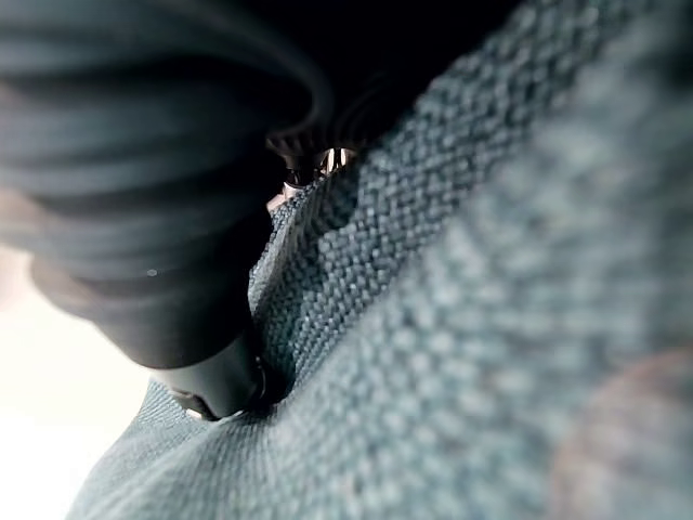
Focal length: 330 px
weave (x, y): x=456, y=326
